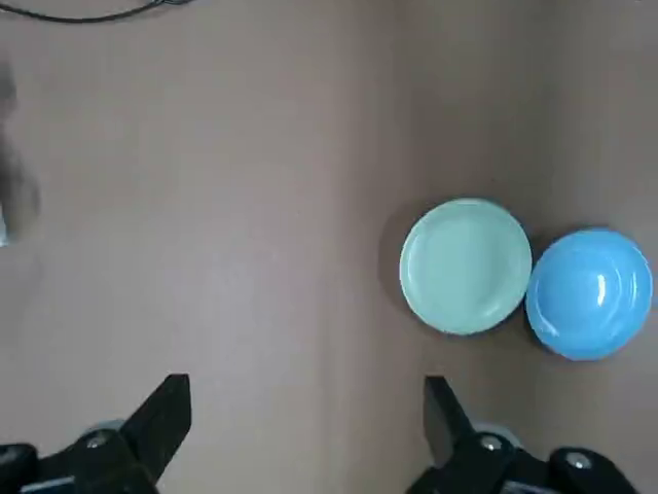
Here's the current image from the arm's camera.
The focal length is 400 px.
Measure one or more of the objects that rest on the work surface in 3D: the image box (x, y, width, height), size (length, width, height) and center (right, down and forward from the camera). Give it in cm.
1. mint green plate: [400, 199, 132, 137]; [19.4, 19.2, 1.9]; [20.1, 3.0, 59.4] cm

